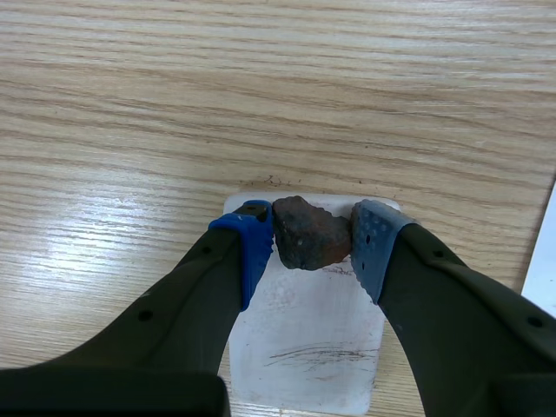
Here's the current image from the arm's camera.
- how far between the rough reddish-brown mineral at (310, 232) and the white streak plate at (304, 347)
A rough figure will do. Use a full sentence.
- The direct distance between the rough reddish-brown mineral at (310, 232) and the white streak plate at (304, 347) works out to 4 cm.
- how far between the spot at pixel (400, 127) and the spot at pixel (321, 239)
A rough figure will do. Use a full sentence.
- The direct distance between the spot at pixel (400, 127) and the spot at pixel (321, 239) works out to 5 cm.
- how far between the spot at pixel (106, 249) and the spot at pixel (175, 132)
A rough figure will do. Use a full sentence.
- The direct distance between the spot at pixel (106, 249) and the spot at pixel (175, 132) works out to 6 cm.
- how far between the spot at pixel (510, 286) and the spot at pixel (396, 67)
A rough figure will do. Use a full sentence.
- The direct distance between the spot at pixel (510, 286) and the spot at pixel (396, 67) works out to 9 cm.
